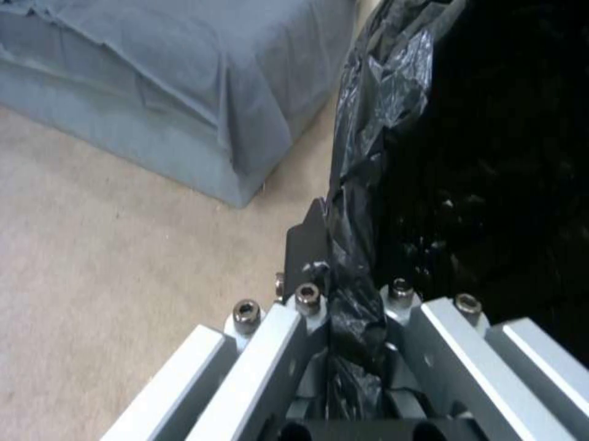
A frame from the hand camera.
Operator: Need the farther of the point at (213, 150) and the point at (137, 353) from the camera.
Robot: The point at (213, 150)
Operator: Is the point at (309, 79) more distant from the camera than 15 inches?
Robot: Yes
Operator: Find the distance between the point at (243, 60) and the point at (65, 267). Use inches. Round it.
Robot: 20 inches
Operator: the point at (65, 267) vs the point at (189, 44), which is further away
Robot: The point at (65, 267)
